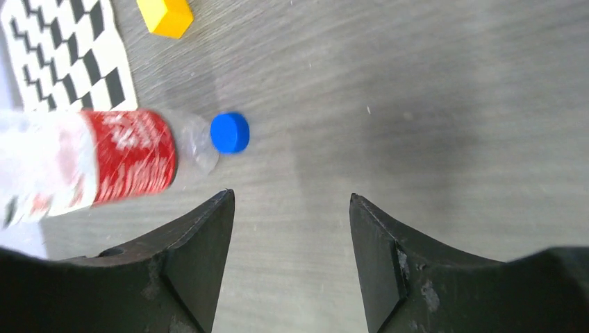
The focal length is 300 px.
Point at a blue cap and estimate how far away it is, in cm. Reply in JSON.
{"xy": [230, 132], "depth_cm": 21.1}
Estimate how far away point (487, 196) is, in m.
0.138
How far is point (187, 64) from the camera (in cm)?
24.5
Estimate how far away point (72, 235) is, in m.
0.460
